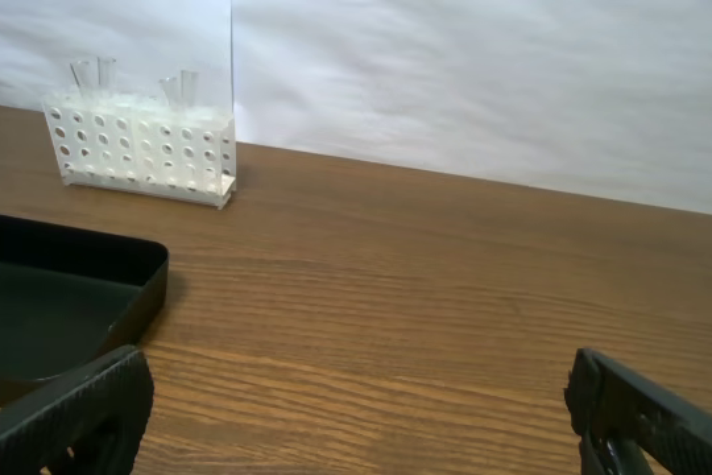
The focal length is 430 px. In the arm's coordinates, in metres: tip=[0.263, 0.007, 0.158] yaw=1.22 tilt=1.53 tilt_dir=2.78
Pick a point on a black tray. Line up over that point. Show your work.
Black tray: pixel (53, 289)
Going straight down, the gripper lands: below the image
Error right in the image ~ -0.223 m
Error up in the image ~ 0.195 m
Image right, in the arm's axes = (cos(yaw), sin(yaw)) = (cos(1.22), sin(1.22)) = (0.344, 0.939)
Image up, in the arm's axes = (-sin(yaw), cos(yaw)) = (-0.939, 0.344)
Move = error right * image right + error up * image up = -0.223 * (0.344, 0.939) + 0.195 * (-0.939, 0.344) = (-0.260, -0.142) m
New position = tip + move = (0.263, 0.007) + (-0.260, -0.142) = (0.003, -0.135) m
Length of the move = sqrt((-0.260)**2 + (-0.142)**2) = 0.296 m
Lined up already (within 0.02 m)? 0.296 >= 0.02, so no
